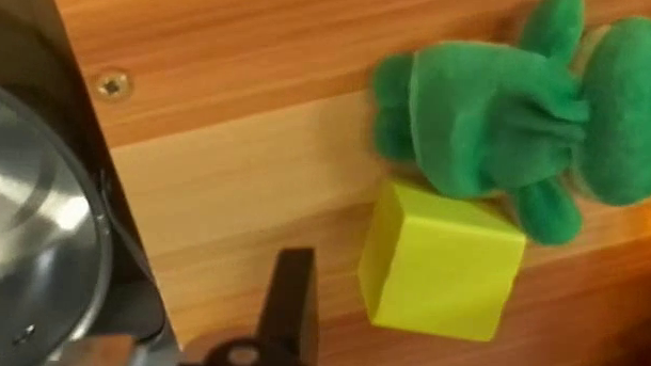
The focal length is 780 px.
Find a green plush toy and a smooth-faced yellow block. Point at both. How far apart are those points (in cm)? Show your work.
Green plush toy: at (506, 116), depth ≈ 17.7 cm
Smooth-faced yellow block: at (444, 244), depth ≈ 18.1 cm
Difference in the image plane ≈ 3.2 cm
Depth difference = 18.1 - 17.7 = 0.4 cm
Distance = √(difference in the image plane² + depth difference²) = √(3.2² + 0.4²) = 3.2 cm
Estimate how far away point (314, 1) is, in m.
0.18
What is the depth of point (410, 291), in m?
0.18
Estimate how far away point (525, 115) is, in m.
0.18
